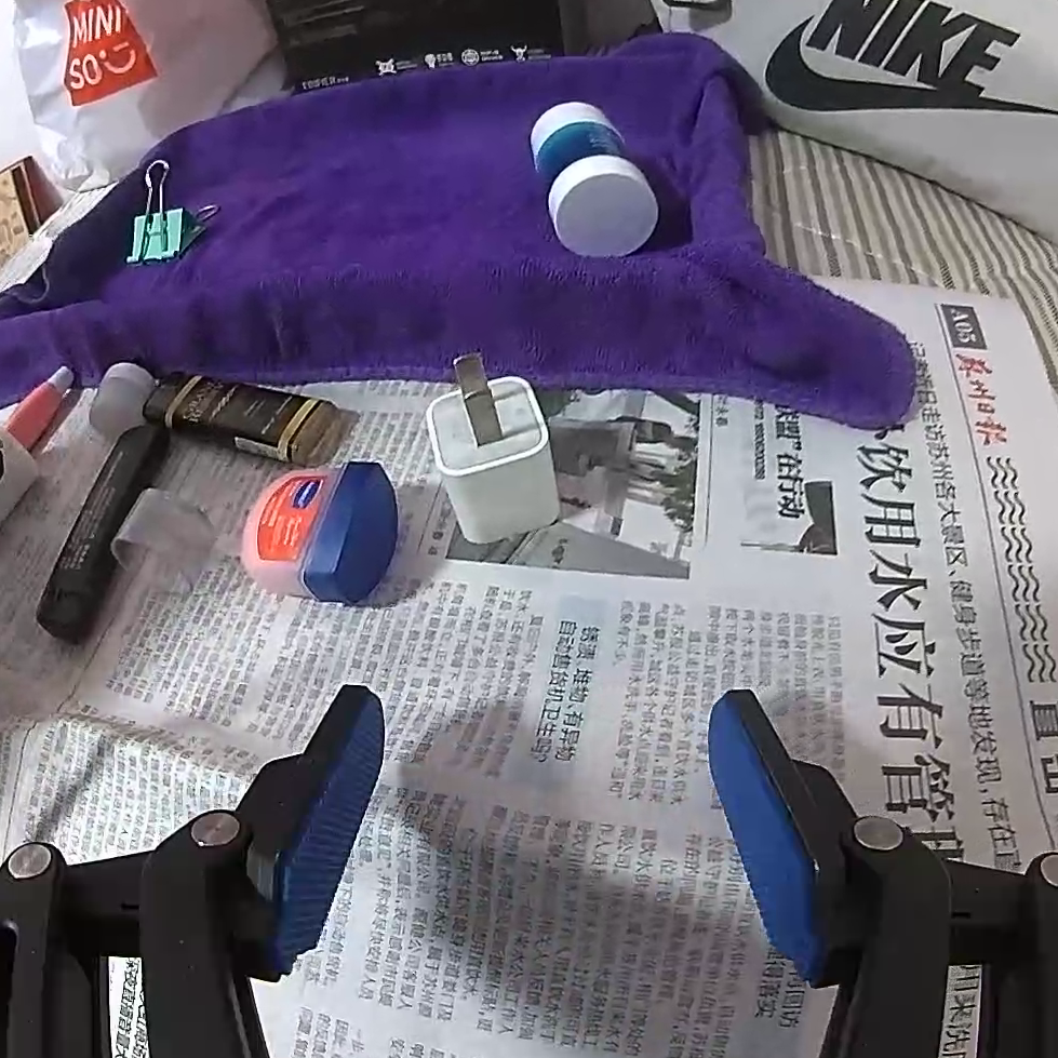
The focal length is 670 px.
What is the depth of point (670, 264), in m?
0.160
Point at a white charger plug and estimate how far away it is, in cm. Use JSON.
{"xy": [489, 431], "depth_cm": 14.7}
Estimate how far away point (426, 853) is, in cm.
12.0
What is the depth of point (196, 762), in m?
0.130
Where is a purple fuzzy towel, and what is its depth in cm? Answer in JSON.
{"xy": [380, 230], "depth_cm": 25.4}
